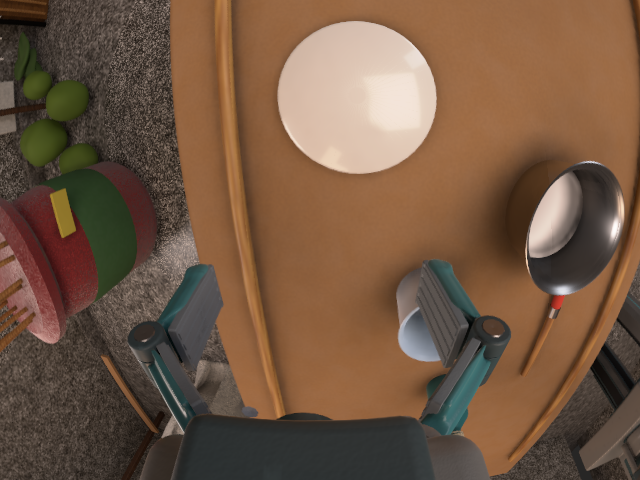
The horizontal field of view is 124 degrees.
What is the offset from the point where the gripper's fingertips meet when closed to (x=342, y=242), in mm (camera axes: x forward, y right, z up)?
(264, 31, 17)

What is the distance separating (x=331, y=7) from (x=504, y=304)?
0.497 meters

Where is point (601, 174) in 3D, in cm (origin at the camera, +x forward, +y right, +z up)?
(23.7, 34.4, 8.0)

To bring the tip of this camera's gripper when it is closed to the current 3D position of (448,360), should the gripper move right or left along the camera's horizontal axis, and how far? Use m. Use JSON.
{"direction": "right", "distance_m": 0.050}

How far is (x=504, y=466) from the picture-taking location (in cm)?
65.5

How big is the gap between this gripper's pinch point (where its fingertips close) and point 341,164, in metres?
0.241

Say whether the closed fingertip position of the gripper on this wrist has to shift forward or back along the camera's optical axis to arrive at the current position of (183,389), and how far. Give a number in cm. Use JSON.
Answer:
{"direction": "back", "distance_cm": 6.5}

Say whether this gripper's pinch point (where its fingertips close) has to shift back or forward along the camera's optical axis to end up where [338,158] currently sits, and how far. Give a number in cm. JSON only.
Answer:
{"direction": "forward", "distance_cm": 20.9}

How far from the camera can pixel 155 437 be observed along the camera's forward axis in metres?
2.215

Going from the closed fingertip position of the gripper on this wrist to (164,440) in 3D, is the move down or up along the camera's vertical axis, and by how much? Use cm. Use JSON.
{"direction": "down", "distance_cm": 2.1}

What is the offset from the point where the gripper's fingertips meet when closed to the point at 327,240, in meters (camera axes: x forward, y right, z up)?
(0.265, 0.011, 0.020)

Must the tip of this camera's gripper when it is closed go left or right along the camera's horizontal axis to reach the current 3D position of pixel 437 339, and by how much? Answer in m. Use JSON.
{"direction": "right", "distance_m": 0.049}

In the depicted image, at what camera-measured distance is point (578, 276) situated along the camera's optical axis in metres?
0.295

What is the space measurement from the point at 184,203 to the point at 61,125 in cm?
93.0

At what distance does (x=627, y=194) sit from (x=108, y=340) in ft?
9.209

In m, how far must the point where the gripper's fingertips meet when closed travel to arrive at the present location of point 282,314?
0.346

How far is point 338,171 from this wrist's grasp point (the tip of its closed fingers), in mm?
251

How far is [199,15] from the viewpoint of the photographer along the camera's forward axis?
0.292 meters

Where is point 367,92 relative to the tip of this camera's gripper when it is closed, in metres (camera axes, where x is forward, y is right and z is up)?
(0.173, 0.055, 0.190)

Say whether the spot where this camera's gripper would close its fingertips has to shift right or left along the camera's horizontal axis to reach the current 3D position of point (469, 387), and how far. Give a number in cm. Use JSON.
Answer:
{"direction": "right", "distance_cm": 4.7}
